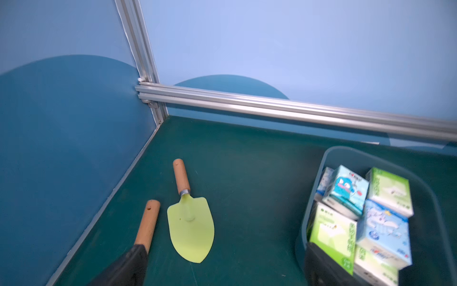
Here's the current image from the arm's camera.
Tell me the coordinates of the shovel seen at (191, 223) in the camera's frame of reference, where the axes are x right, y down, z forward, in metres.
[-0.057, 0.111, 0.262]
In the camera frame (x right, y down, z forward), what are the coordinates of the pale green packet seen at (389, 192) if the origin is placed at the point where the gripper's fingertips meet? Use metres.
[0.254, 0.008, 0.153]
